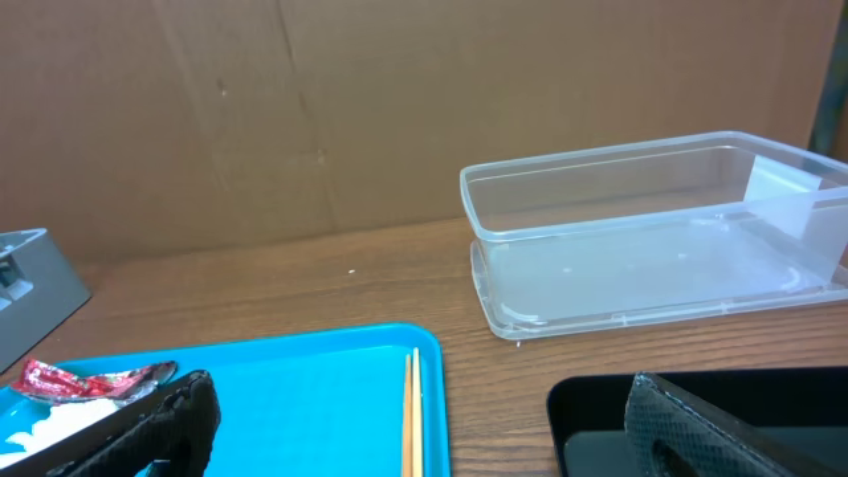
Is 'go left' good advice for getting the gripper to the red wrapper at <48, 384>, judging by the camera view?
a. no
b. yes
b. yes
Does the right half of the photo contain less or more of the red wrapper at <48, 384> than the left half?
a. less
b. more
a. less
